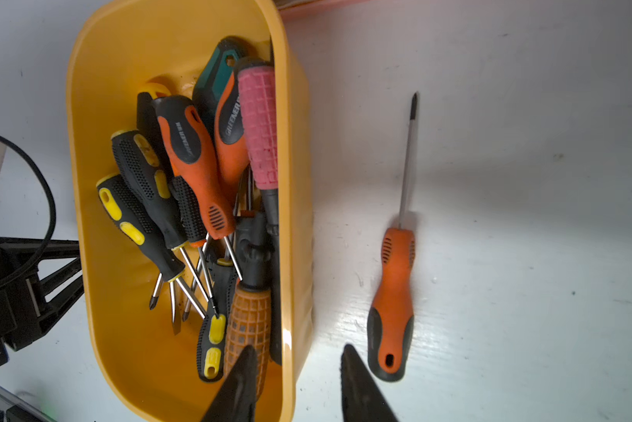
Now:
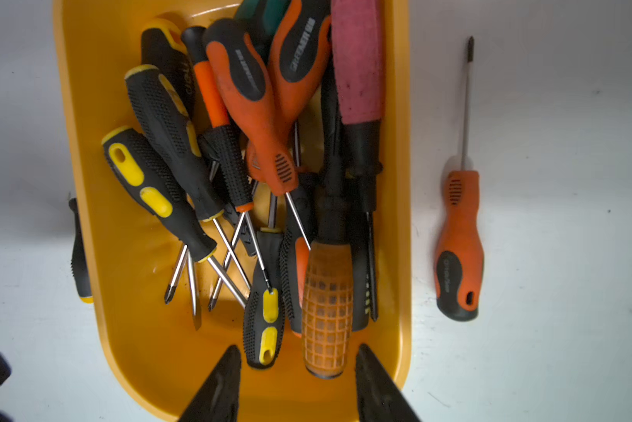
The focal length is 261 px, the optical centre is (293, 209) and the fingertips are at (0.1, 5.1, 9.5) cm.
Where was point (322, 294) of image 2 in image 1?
[241, 334]
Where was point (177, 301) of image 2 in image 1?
[160, 308]
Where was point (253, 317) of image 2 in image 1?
[202, 336]
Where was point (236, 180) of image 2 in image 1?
[192, 221]
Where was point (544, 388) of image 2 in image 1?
out of view
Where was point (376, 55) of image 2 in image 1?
[270, 135]
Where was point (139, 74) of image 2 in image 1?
[119, 136]
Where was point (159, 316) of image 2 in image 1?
[143, 319]
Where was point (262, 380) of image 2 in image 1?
[207, 392]
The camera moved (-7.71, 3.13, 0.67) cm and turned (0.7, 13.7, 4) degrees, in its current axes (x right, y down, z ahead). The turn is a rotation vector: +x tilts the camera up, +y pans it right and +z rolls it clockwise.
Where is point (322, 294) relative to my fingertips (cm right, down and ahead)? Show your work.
Same point in image 1: (241, 334)
Lens distortion: small
Without the rotation = (241, 334) rotated by (-0.7, -13.7, -4) degrees = (181, 354)
Shift in x = 181 - 322 = -141 px
Pixels from centre = 181 - 293 = -112 px
Depth = (focal length * move right - pixels from centre * move ahead) / shift = (261 * (-7.71) - (-112) * 0.67) / (-141) = (-2012.31 - (-75.04)) / (-141) = -1937.27 / (-141) = 13.7 cm
Right of the camera ≈ 1.5 cm
Down from the camera ≈ 4.2 cm
From the fingertips = (right, down, depth) - fingertips = (1.5, 4.2, 13.7) - (0.1, 5.1, 9.5) = (1.4, -0.9, 4.2) cm
Between the fingers? no
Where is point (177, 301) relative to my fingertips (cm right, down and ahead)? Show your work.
Same point in image 1: (160, 308)
Lens distortion: small
Without the rotation = (160, 308) rotated by (-0.7, -13.7, -4) degrees = (77, 342)
Shift in x = 77 - 177 = -100 px
Pixels from centre = 77 - 293 = -216 px
Depth = (focal length * move right - pixels from centre * move ahead) / shift = (261 * (-7.71) - (-216) * 0.67) / (-100) = (-2012.31 - (-144.72)) / (-100) = -1867.59 / (-100) = 18.7 cm
Right of the camera ≈ -8.3 cm
Down from the camera ≈ 6.1 cm
From the fingertips = (right, down, depth) - fingertips = (-8.3, 6.1, 18.7) - (0.1, 5.1, 9.5) = (-8.4, 1.0, 9.2) cm
Between the fingers? no
